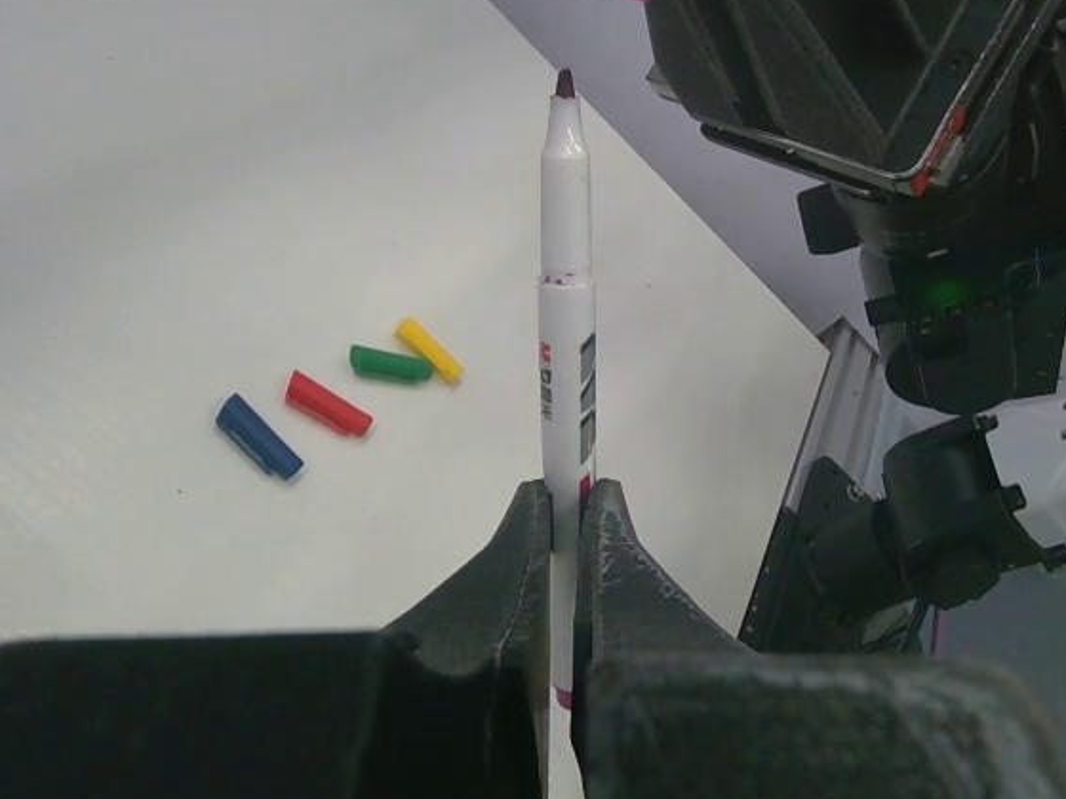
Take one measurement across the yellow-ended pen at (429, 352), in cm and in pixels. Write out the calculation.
Physical span ≈ 4.2 cm
Edge pixels: (401, 323), (457, 380)
Apparent span = √((457 − 401)² + (380 − 323)²) = 80 px
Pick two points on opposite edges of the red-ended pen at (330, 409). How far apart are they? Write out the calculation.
Physical span ≈ 3.9 cm
Edge pixels: (289, 385), (366, 431)
Apparent span = √((366 − 289)² + (431 − 385)²) = 90 px
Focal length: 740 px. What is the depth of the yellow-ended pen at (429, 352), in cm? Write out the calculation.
Depth = focal length × physical span ÷ apparent span = 740 × 4.2 ÷ 80 = 38.9 cm
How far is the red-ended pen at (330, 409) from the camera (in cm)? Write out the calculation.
Depth = focal length × physical span ÷ apparent span = 740 × 3.9 ÷ 90 = 32.1 cm
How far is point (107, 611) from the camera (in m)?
0.253
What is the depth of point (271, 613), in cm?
28.3
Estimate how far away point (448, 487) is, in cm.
36.2
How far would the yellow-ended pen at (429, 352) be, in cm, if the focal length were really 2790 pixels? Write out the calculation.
Depth = focal length × physical span ÷ apparent span = 2790 × 4.2 ÷ 80 = 146.5 cm
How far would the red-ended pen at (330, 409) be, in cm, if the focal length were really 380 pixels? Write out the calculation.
Depth = focal length × physical span ÷ apparent span = 380 × 3.9 ÷ 90 = 16.5 cm
